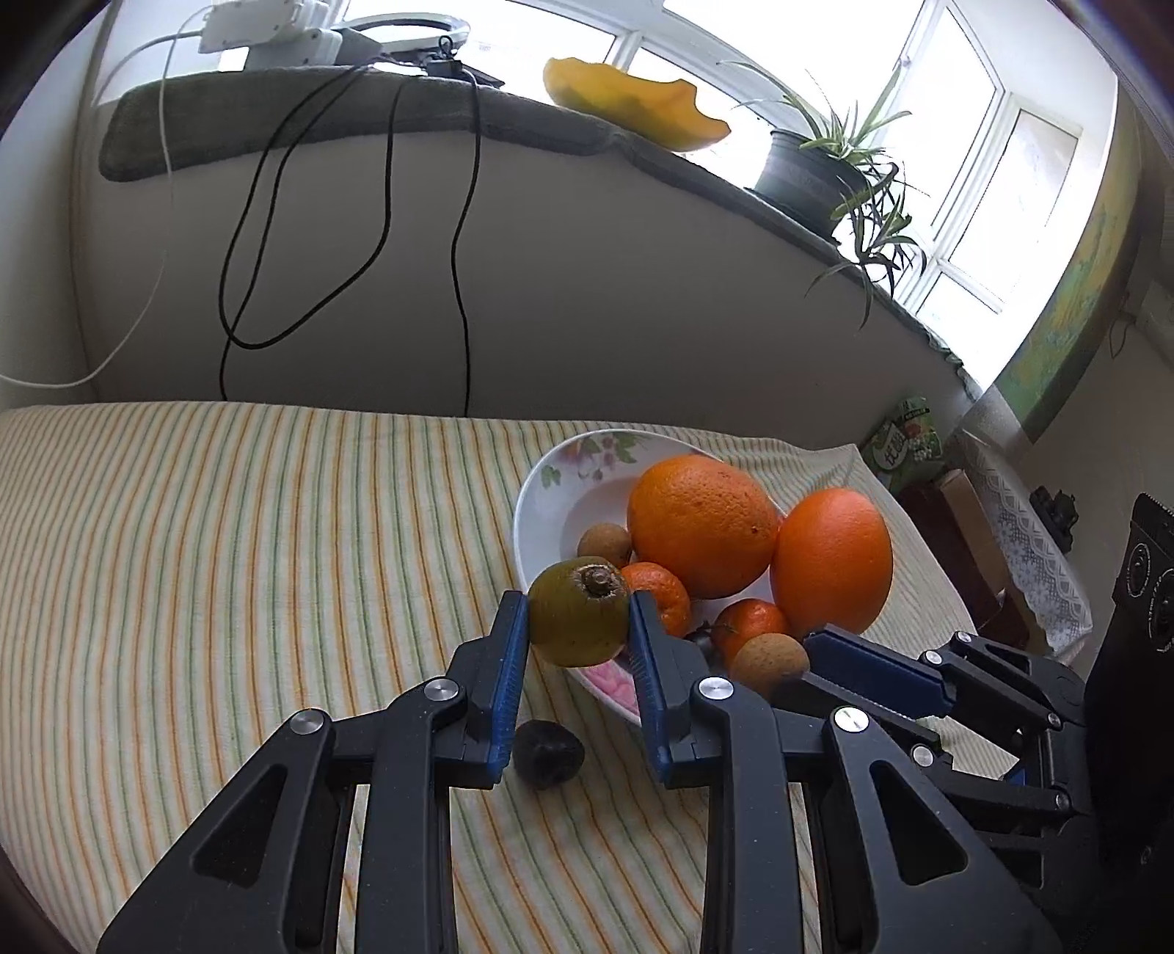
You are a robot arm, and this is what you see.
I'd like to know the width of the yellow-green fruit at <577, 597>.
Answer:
2.6 cm, roughly.
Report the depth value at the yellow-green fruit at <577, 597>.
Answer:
It's 11.2 cm away.
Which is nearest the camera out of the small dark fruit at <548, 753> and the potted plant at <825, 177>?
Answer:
The small dark fruit is nearer.
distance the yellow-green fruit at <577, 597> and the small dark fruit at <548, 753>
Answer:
It comes to 6.4 cm.
